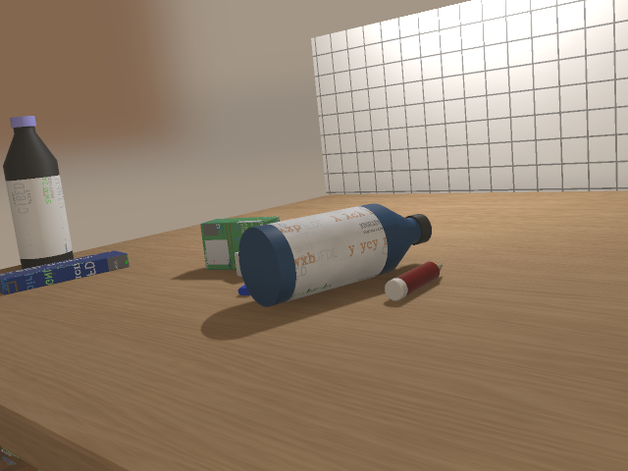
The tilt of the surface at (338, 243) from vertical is 20°.
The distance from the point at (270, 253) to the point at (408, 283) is 0.11 m.
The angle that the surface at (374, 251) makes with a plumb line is 4°.
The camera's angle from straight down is 80°.
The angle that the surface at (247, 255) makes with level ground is 90°.
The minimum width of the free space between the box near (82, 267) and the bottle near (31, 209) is 0.07 m.
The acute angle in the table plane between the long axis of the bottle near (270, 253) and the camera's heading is 55°.
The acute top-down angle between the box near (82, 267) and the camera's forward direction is 51°.
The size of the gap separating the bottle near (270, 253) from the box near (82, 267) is 0.27 m.
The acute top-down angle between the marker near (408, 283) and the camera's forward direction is 38°.
